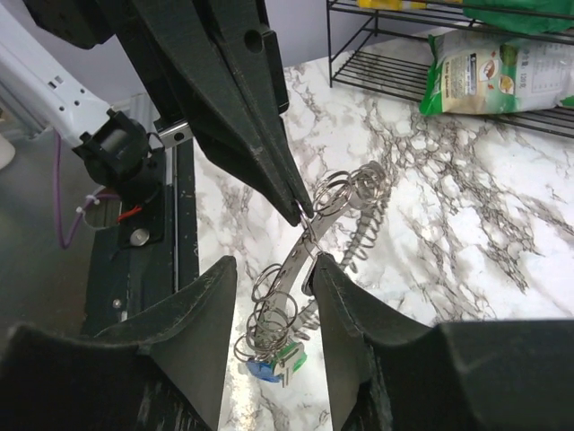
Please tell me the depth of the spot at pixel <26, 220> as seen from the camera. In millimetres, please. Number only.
589
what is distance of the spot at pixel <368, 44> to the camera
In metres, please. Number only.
0.714
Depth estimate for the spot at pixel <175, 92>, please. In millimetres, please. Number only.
170
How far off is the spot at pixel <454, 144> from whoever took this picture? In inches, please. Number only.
21.0
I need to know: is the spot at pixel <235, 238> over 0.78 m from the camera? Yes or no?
no
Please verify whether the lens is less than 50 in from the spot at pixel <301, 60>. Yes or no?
yes
